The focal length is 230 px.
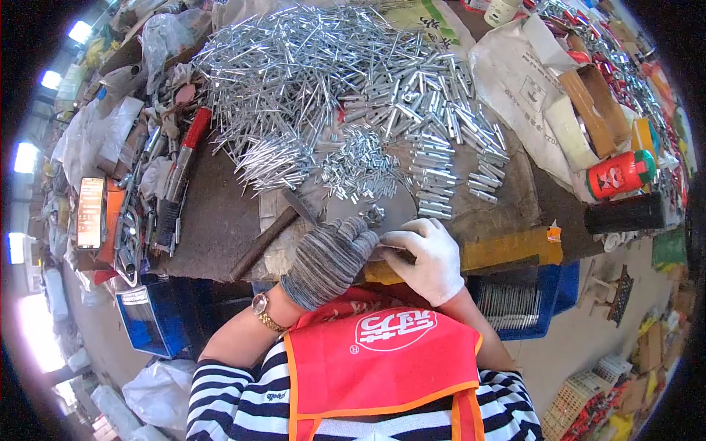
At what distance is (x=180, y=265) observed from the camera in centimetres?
33.7

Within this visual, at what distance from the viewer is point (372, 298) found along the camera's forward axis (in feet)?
1.208

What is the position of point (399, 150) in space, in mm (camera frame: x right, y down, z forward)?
(60, -122, 332)

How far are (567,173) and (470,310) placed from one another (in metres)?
0.331

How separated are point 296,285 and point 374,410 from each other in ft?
0.540

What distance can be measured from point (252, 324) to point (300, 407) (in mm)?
126

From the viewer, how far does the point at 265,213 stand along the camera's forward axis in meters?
0.336

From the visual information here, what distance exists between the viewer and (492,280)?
532 mm

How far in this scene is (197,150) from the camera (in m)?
0.343

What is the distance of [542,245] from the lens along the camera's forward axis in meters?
0.304

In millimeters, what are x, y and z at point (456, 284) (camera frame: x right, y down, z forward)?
(127, 72, 272)

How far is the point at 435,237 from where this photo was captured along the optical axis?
271 mm

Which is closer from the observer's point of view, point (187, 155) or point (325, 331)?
point (325, 331)

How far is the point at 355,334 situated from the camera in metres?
0.250

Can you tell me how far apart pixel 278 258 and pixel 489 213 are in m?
0.337

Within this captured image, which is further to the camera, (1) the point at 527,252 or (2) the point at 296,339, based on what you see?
(1) the point at 527,252

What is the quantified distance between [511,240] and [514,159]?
14.4cm

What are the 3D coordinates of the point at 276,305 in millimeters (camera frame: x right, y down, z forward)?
(-101, 93, 252)

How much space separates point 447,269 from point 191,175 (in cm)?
46.9

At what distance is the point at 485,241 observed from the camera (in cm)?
31.3
